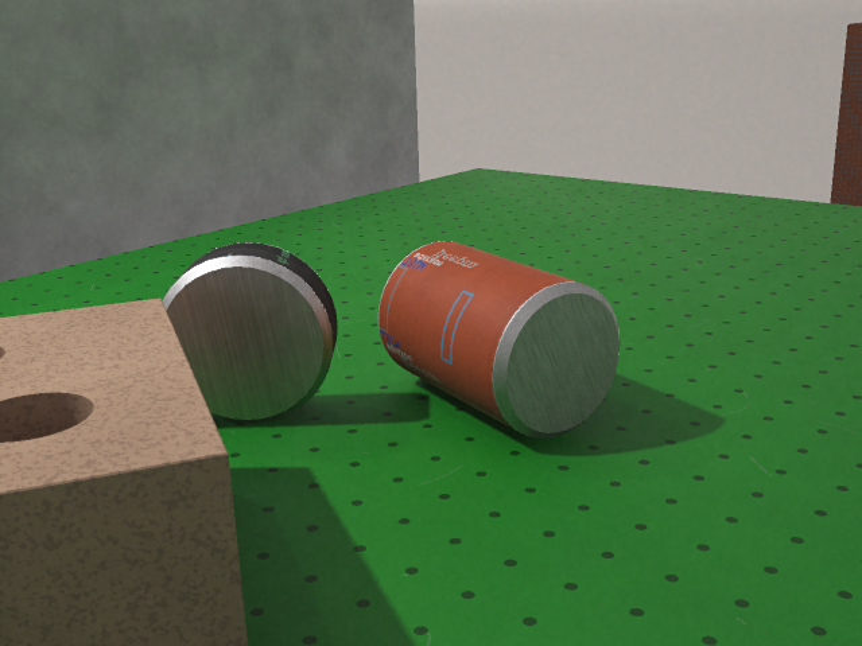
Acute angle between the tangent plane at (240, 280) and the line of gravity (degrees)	0
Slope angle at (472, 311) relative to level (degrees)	52
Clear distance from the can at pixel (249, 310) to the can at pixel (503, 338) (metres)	0.025
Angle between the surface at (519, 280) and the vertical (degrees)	77
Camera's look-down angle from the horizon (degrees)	18
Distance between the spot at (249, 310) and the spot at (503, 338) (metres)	0.122
